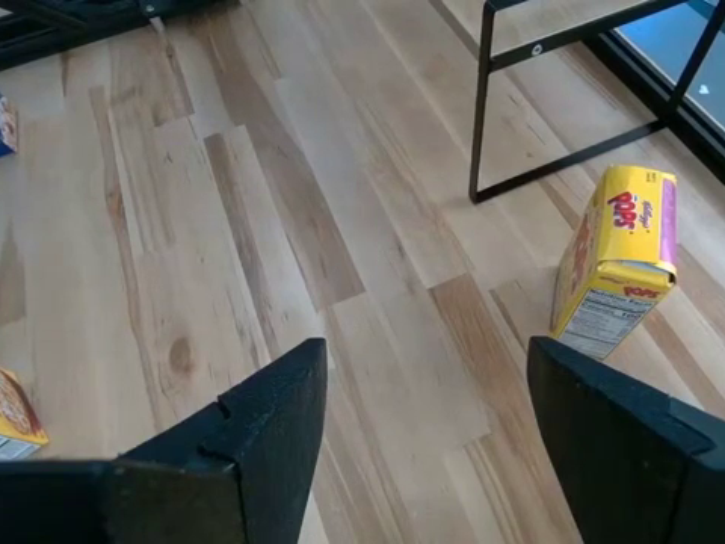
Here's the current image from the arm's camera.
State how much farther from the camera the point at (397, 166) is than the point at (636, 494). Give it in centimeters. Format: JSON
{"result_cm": 39.3}

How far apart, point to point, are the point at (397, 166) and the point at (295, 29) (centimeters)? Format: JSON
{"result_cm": 24.8}

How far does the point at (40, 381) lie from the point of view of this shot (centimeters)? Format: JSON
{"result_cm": 39.6}

